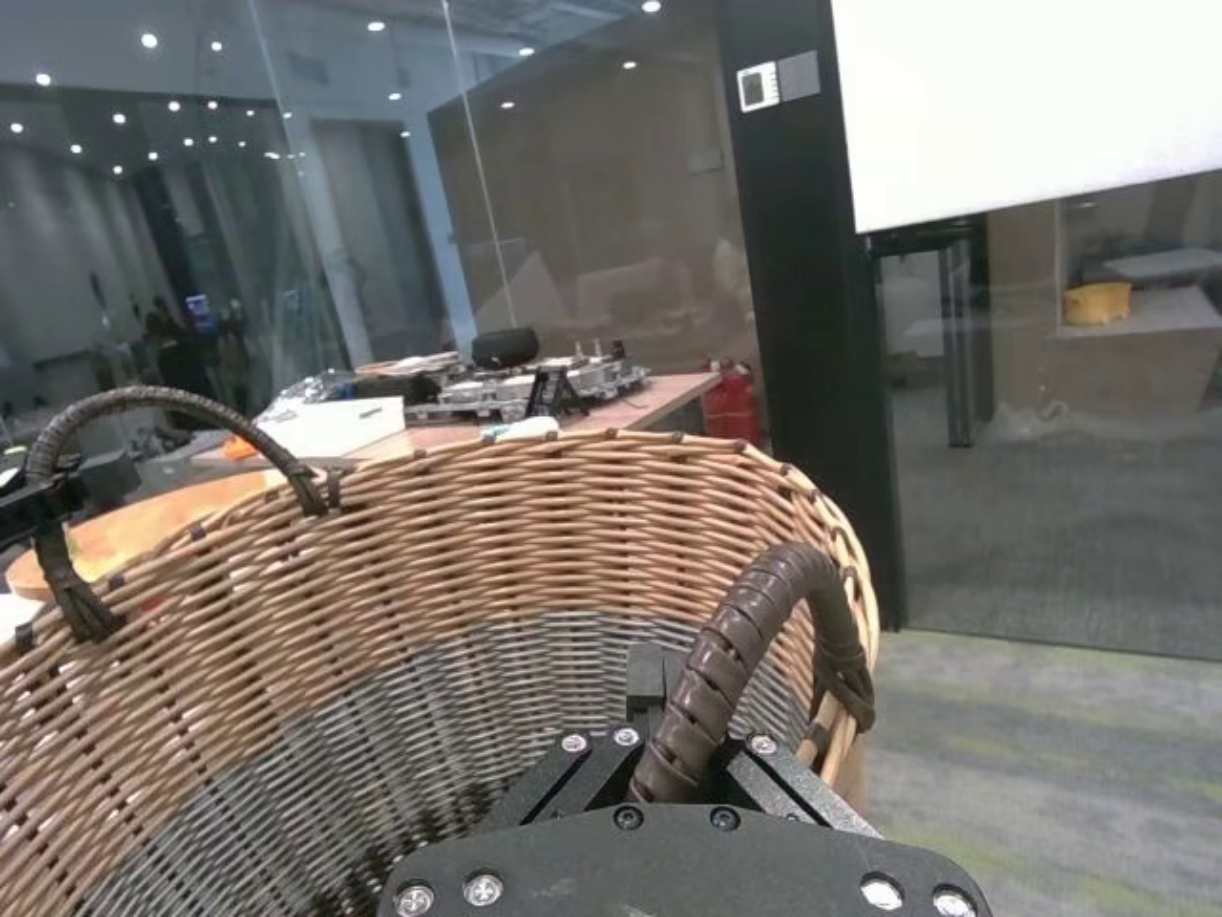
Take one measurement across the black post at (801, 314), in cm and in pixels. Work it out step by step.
True size ≈ 28.1 cm
Opposite edges: (758, 320), (877, 305)
Size in pixels = sqrt((877 - 758)^2 + (320 - 305)^2) = 120 px
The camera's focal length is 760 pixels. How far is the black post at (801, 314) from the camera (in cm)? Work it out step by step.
Distance = focal length * true size / size in pixels = 760 * 28.1 / 120 = 178.0 cm
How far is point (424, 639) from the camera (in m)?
0.431
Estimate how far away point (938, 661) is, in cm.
179.2
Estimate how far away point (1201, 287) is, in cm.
140.5
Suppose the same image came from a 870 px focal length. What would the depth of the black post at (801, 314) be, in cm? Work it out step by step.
Distance = focal length * true size / size in pixels = 870 * 28.1 / 120 = 203.7 cm
